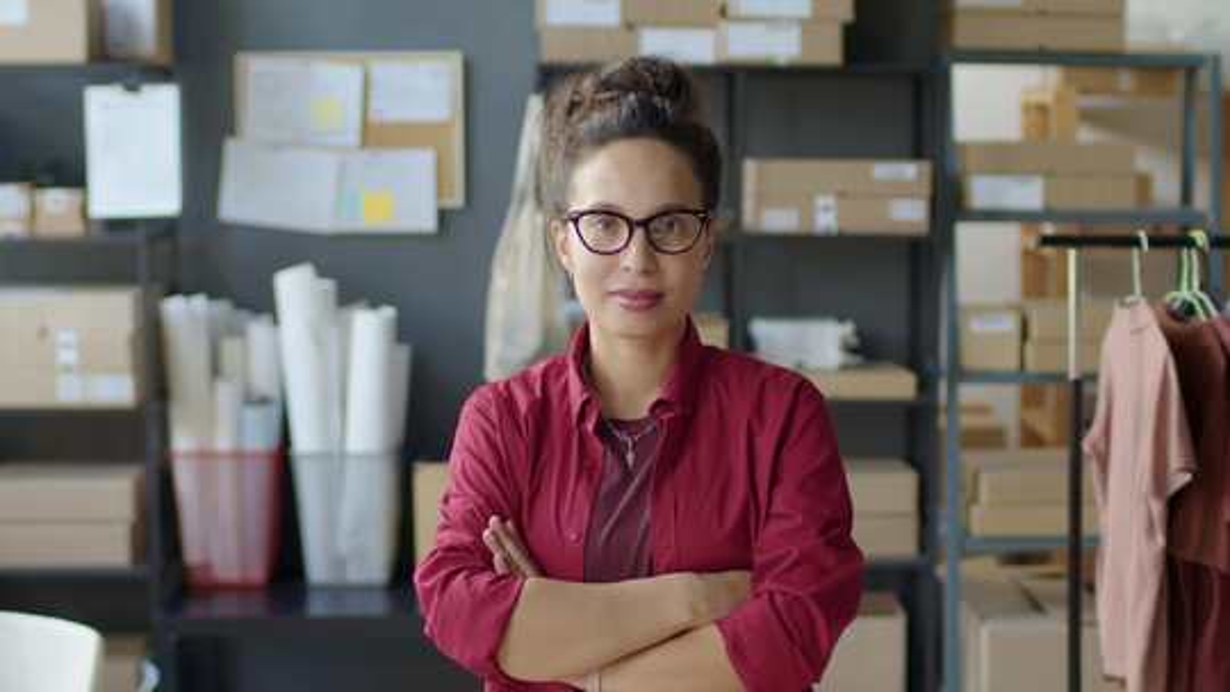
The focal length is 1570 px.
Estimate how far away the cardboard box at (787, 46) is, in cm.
358.8
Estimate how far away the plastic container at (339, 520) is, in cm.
368.8
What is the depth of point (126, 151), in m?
3.71
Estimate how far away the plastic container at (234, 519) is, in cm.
368.9
